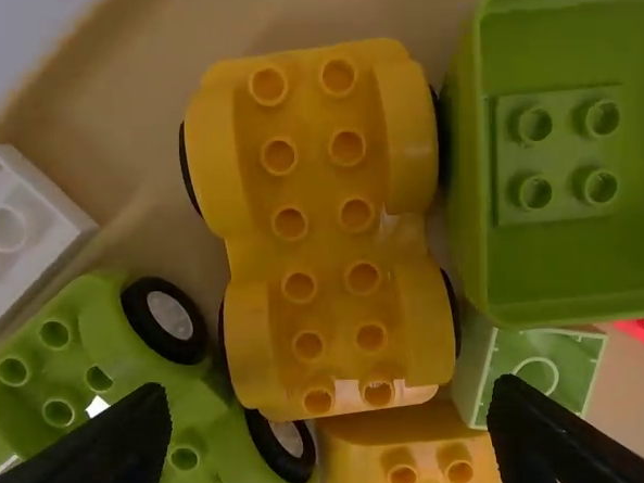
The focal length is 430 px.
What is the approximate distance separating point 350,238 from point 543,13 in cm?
6.5

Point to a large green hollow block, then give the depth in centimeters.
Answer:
(563,257), 10.0 centimeters

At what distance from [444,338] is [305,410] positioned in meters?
0.040

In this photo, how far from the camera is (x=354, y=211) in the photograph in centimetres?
10.6

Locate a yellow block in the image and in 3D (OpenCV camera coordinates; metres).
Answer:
(416, 462), at (0.028, 0.065, 0.123)

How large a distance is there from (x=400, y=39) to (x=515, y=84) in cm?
3.8

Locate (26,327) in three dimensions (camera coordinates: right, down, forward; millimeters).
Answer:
(-80, 23, 115)

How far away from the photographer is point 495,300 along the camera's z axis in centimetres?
9.3

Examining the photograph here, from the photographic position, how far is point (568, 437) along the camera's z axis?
0.211ft

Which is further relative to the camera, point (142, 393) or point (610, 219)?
point (610, 219)

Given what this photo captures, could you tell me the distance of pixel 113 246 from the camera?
0.133 m

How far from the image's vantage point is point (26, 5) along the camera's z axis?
12.2cm

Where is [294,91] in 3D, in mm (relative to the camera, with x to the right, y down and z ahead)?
(-6, -35, 101)

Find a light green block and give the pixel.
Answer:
(530,369)

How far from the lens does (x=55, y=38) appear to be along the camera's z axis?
12.2 cm

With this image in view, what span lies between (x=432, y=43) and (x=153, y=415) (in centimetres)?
11.9

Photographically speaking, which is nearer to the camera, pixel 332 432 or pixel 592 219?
pixel 592 219

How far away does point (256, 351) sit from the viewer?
104 mm

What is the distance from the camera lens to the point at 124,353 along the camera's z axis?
0.106 meters

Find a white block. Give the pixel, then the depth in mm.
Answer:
[20,229], 119 mm

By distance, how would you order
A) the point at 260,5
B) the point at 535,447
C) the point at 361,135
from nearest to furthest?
the point at 535,447 → the point at 361,135 → the point at 260,5
